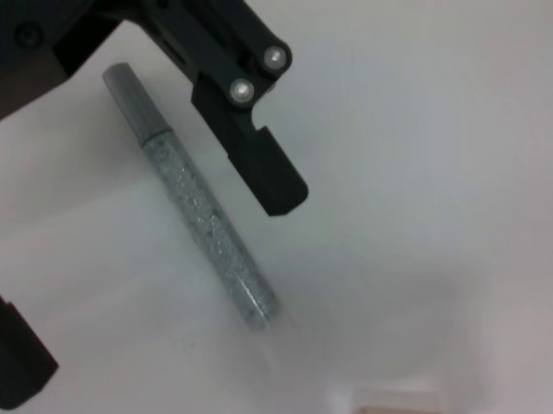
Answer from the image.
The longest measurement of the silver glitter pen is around 4.4 inches.
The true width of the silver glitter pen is 0.6 inches.
